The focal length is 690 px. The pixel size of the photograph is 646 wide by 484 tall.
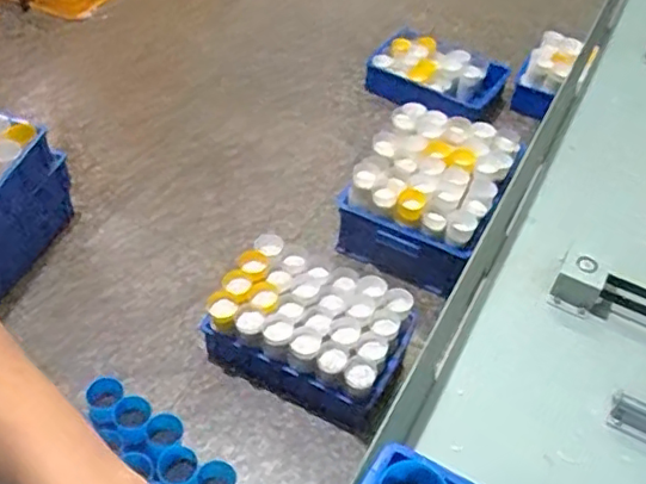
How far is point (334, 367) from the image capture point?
4.216 ft

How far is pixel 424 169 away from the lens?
1.604 m

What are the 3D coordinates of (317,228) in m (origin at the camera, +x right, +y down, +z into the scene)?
(-0.015, -0.034, 1.717)

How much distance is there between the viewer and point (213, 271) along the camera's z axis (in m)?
1.636

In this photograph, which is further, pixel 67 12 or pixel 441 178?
pixel 67 12

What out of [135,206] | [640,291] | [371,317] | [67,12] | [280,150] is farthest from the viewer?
[67,12]

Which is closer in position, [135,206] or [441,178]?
[441,178]

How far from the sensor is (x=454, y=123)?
5.478 ft

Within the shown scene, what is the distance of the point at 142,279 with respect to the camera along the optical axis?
1596 millimetres

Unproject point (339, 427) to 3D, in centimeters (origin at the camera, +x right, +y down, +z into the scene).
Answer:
(3.4, 37.7, 140.6)

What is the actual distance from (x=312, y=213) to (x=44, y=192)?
62.8cm

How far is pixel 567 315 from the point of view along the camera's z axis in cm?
93.7

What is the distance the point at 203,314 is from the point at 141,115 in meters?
0.754

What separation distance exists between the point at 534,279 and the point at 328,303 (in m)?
0.526

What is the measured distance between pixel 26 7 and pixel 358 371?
5.255ft

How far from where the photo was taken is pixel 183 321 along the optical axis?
152.9 centimetres

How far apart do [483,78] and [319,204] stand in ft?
2.213

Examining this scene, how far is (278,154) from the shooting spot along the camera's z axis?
6.307ft

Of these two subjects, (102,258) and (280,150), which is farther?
(280,150)

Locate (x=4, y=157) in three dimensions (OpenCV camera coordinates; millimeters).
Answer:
(-646, -171, 1401)

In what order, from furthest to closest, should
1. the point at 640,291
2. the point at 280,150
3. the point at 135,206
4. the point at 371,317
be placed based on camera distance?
1. the point at 280,150
2. the point at 135,206
3. the point at 371,317
4. the point at 640,291

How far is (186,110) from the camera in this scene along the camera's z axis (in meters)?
2.044

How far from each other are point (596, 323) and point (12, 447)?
2.579 ft
